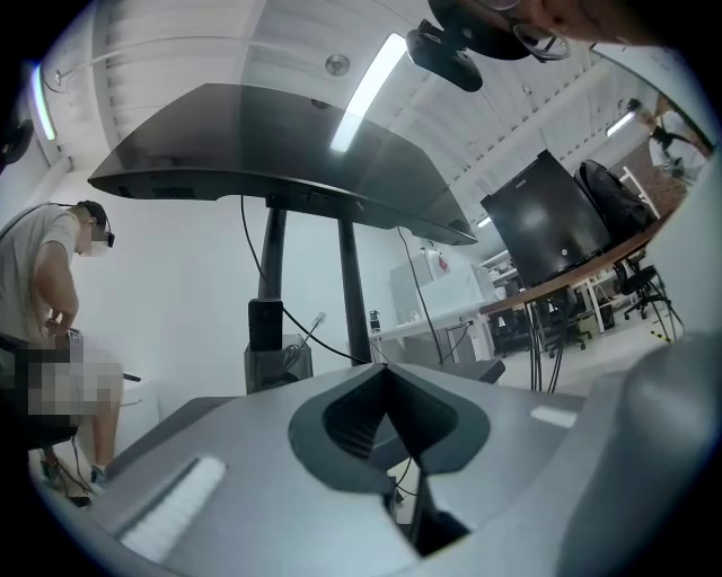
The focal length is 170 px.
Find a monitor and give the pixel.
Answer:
(282,145)

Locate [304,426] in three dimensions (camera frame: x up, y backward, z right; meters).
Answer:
(-0.050, -0.047, -0.021)

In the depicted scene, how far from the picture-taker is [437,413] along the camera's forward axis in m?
0.06

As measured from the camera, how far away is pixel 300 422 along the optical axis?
4.9 cm

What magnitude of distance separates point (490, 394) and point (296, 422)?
7.8 cm

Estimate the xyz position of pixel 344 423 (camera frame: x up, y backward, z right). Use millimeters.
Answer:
(-65, -66, -9)

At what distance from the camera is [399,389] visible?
85 mm

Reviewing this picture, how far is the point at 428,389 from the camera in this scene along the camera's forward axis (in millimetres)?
68

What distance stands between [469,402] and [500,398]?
14 mm

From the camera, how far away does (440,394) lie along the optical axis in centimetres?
6.2

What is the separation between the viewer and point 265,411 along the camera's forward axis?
2.10 inches

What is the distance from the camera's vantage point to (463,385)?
0.219ft

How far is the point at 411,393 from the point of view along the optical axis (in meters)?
0.08
